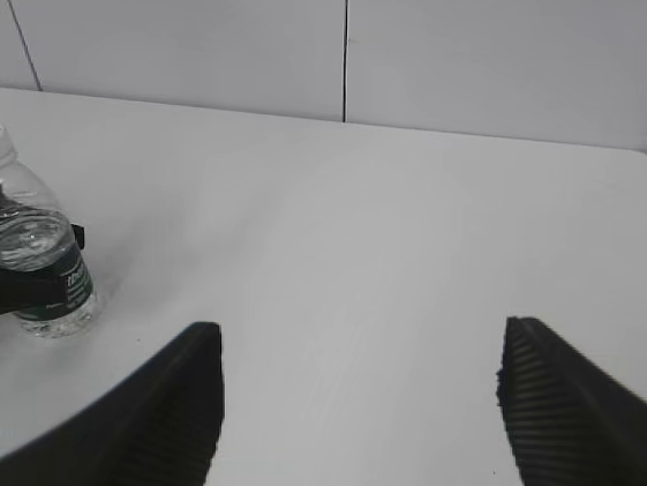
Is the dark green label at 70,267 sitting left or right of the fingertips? Left
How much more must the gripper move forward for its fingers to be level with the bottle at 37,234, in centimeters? 26.8 centimeters
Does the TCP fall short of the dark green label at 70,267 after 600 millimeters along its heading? No
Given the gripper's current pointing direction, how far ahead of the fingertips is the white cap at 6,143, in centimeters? 25.8 centimeters
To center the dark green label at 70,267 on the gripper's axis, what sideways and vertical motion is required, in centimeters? Left 21.5 centimeters, then down 11.9 centimeters
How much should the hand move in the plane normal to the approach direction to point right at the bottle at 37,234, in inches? Left 8.8 inches, then down 3.3 inches
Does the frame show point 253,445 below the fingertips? Yes
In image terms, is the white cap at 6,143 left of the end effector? Yes
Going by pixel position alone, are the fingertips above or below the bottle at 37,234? Below
